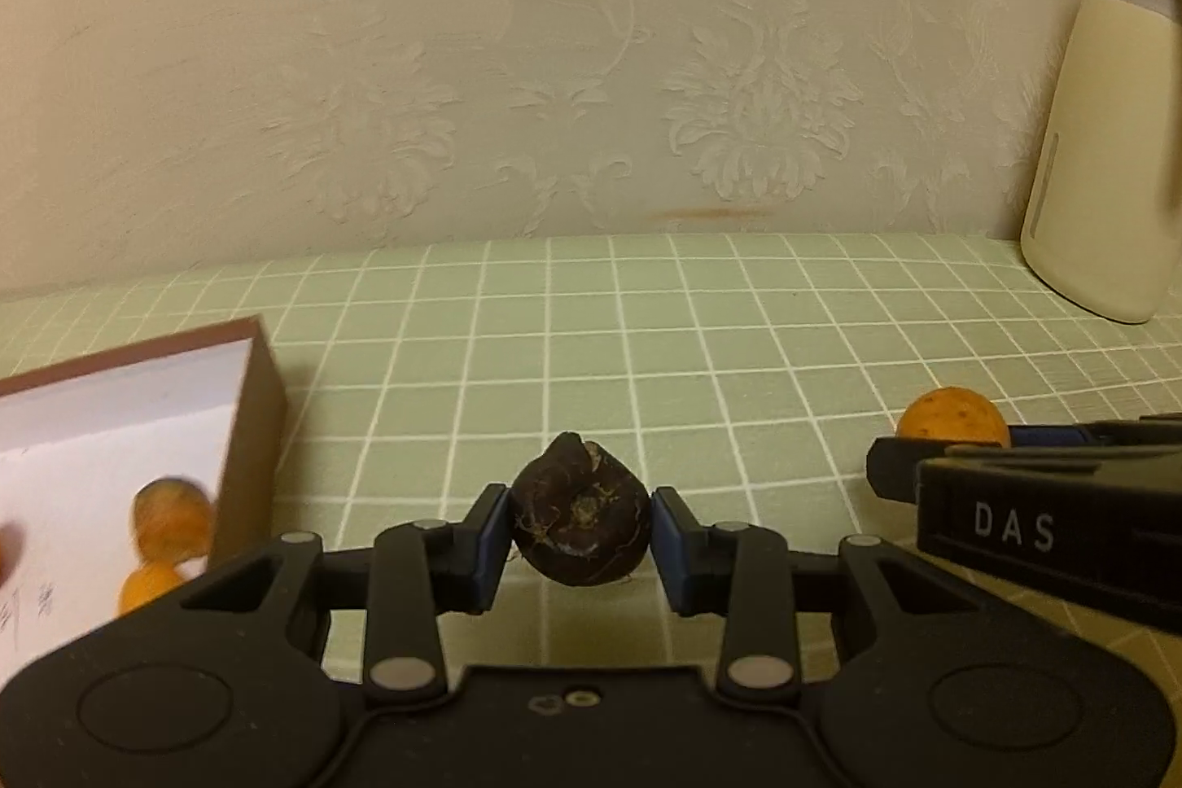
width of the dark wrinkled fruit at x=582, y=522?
Something like 0.037 m.
